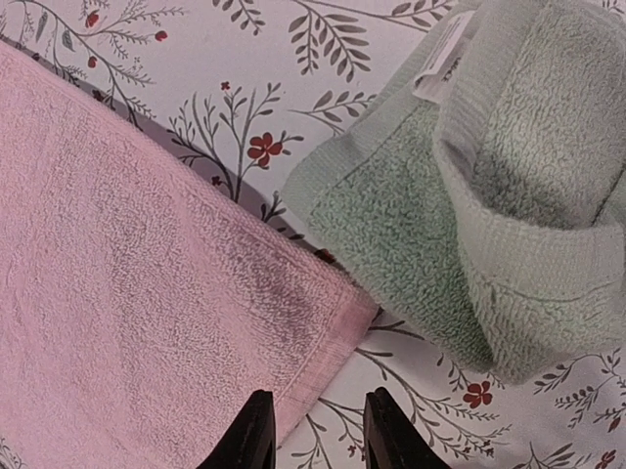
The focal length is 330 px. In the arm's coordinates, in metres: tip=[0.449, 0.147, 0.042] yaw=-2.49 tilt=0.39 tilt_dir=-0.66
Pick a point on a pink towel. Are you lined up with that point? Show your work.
Pink towel: at (155, 305)
Where the gripper would land: (327, 356)
Offset right in the picture ≈ -0.077 m
Offset up in the picture ≈ 0.020 m
Picture right, in the arm's axes = (cos(yaw), sin(yaw)) = (cos(-2.49), sin(-2.49)) = (-0.795, -0.606)
Picture up, in the arm's axes = (-sin(yaw), cos(yaw)) = (0.606, -0.795)
Move = offset right × picture right + offset up × picture up = -0.077 × (-0.795, -0.606) + 0.020 × (0.606, -0.795) = (0.073, 0.031) m
New position = tip + move = (0.449, 0.147) + (0.073, 0.031) = (0.522, 0.178) m
Distance to move = √(0.073² + 0.031²) = 0.079 m
Lined up (within 0.02 m)? 0.079 ≥ 0.02, so no
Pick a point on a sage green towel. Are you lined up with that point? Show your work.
Sage green towel: at (368, 192)
Where the gripper would land: (327, 356)
Offset right in the picture ≈ 0.015 m
Offset up in the picture ≈ 0.063 m
Picture right, in the arm's axes = (cos(yaw), sin(yaw)) = (cos(-2.49), sin(-2.49)) = (-0.795, -0.606)
Picture up, in the arm's axes = (-sin(yaw), cos(yaw)) = (0.606, -0.795)
Move = offset right × picture right + offset up × picture up = 0.015 × (-0.795, -0.606) + 0.063 × (0.606, -0.795) = (0.026, -0.059) m
New position = tip + move = (0.449, 0.147) + (0.026, -0.059) = (0.475, 0.088) m
Distance to move = √(0.026² + (-0.059)²) = 0.064 m
Lined up (within 0.02 m)? 0.064 ≥ 0.02, so no
